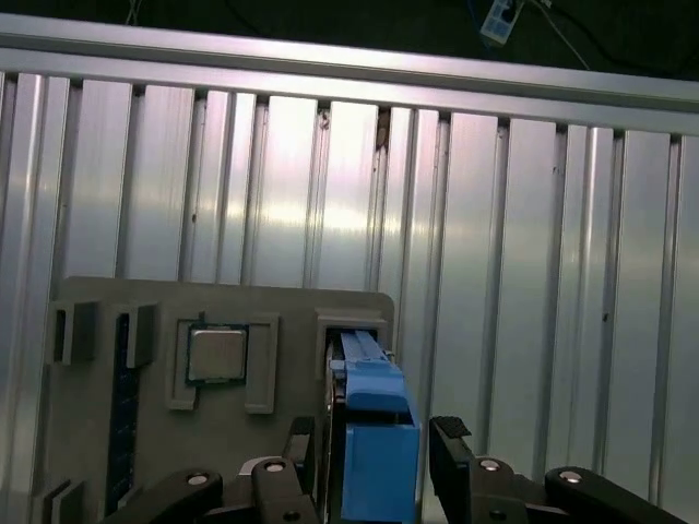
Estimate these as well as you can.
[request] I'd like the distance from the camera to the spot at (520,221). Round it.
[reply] 29 centimetres
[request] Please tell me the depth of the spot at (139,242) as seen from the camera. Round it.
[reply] 28 centimetres
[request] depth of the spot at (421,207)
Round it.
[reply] 29 centimetres
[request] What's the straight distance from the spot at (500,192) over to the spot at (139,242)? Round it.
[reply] 24 centimetres
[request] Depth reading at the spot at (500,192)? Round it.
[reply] 29 centimetres
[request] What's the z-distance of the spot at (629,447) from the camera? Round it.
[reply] 29 centimetres
